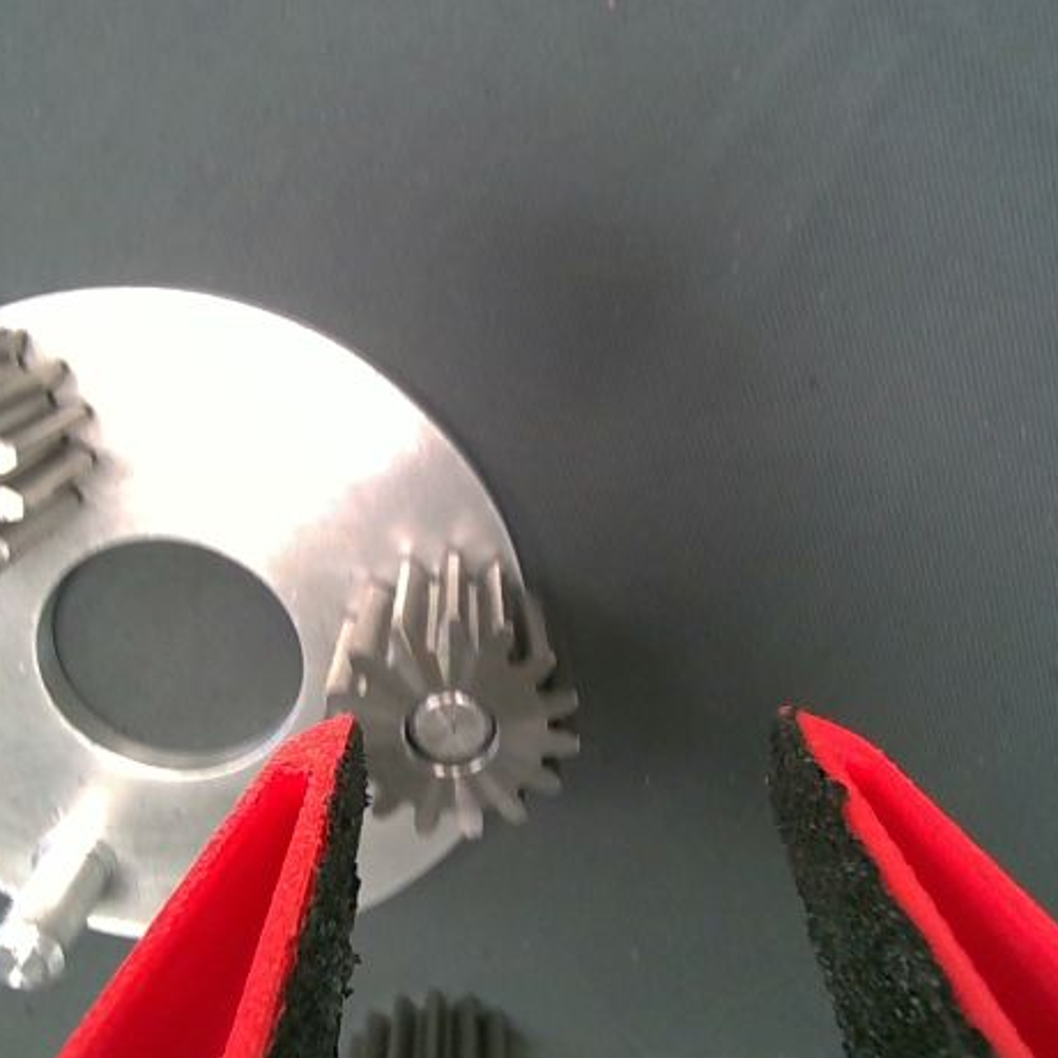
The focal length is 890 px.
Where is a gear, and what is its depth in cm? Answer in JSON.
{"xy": [445, 661], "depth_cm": 13.6}
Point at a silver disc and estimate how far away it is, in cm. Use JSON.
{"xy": [249, 438], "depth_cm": 15.0}
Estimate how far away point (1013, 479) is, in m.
0.17
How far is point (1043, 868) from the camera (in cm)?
19.4
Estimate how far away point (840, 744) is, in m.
0.09
